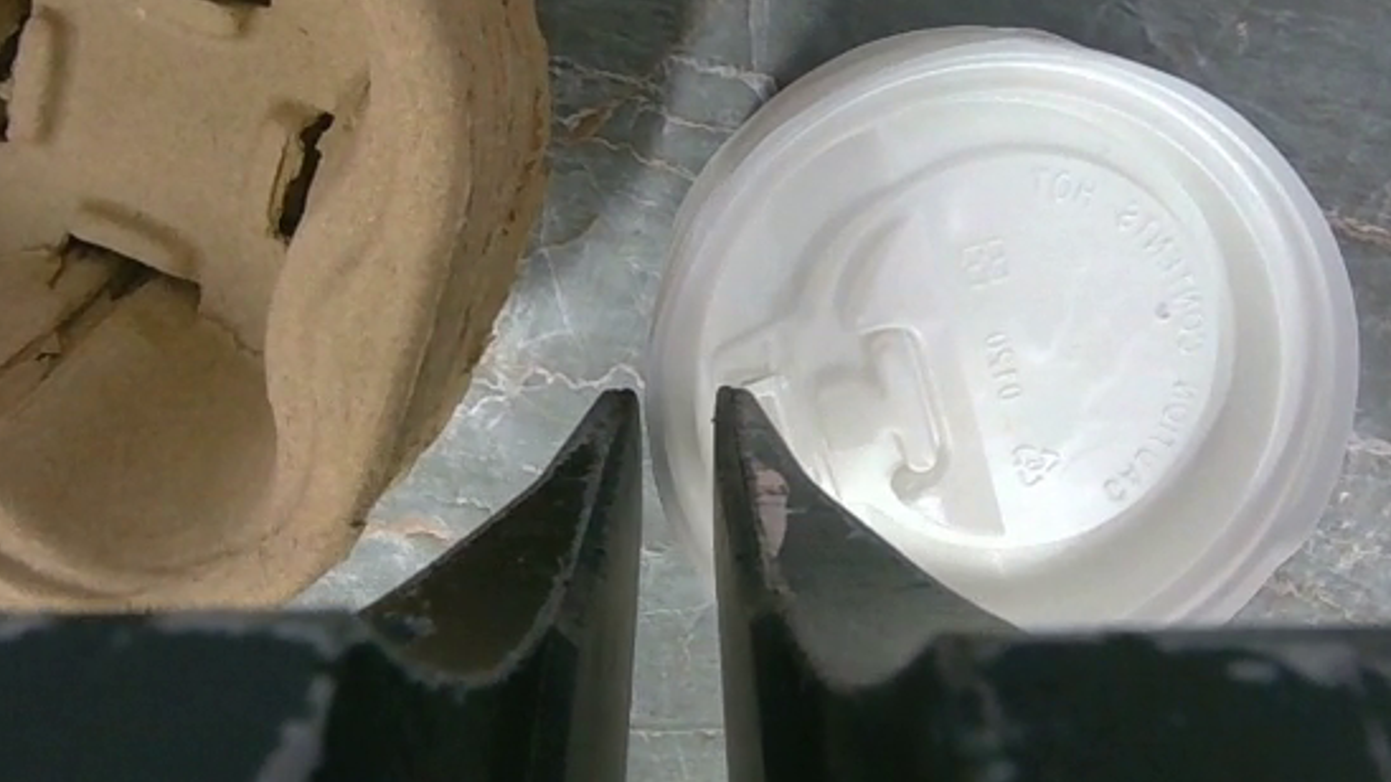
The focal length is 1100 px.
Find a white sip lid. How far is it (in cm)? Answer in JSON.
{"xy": [1008, 280], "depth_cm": 15.0}
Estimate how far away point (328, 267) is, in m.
0.117
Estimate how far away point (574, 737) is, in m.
0.069
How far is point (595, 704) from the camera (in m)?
0.082
